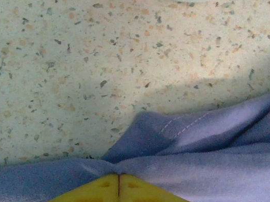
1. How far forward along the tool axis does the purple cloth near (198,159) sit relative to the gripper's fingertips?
Around 1.1 cm forward.
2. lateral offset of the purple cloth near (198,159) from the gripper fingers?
Should be 3.9 cm to the right.
